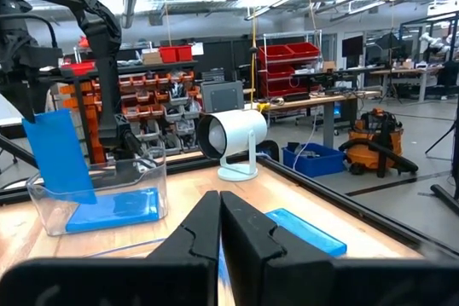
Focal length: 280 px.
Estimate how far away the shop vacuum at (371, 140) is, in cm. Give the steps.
Actual span ≈ 57.2 cm
Edge pixels: (362, 115), (384, 174)
Apparent span = √((384 - 362)² + (174 - 115)²) = 63 px
Distance = focal length · actual span / apparent span = 280 · 57.2 / 63 = 254.2 cm
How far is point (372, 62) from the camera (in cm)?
458.5
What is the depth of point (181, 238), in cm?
6.7
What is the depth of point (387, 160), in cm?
248.1
